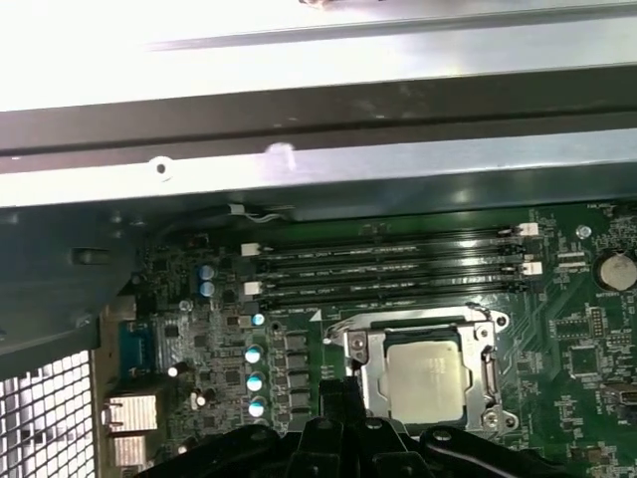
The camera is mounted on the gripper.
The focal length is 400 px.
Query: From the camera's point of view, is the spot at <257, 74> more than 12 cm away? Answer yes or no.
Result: yes
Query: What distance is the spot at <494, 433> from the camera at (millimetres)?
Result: 212 mm
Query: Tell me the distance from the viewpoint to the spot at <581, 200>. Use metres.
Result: 0.220 m
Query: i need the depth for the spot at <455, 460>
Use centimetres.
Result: 10.1 cm
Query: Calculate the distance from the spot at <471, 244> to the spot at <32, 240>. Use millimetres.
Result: 200 mm
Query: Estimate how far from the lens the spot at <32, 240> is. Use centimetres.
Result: 11.4 cm
